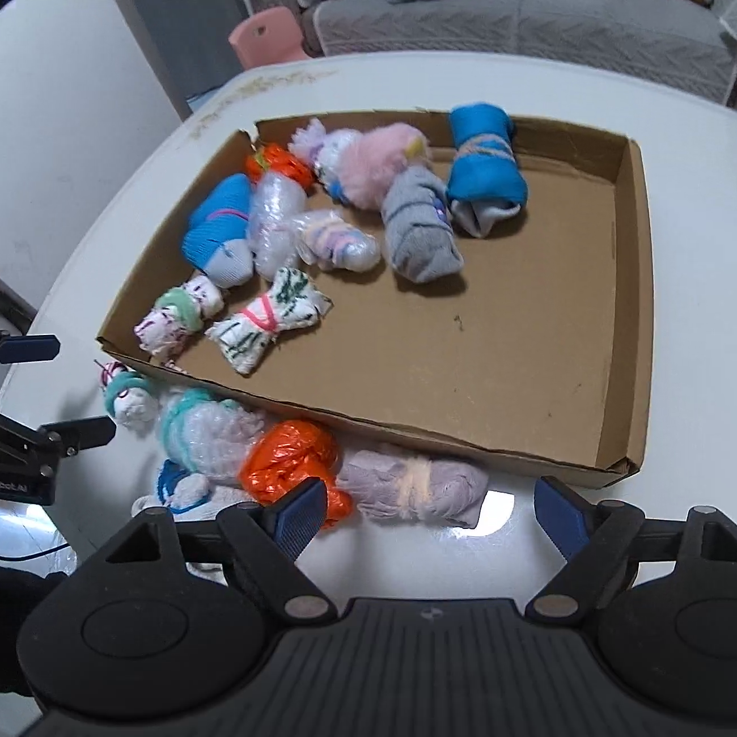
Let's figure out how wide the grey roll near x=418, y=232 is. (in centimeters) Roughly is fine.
4 cm
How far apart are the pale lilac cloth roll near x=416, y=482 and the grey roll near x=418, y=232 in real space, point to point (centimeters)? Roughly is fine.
12 cm
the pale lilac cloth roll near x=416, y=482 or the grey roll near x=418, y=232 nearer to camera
the pale lilac cloth roll
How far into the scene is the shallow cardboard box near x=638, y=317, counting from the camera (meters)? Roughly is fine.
0.17 m
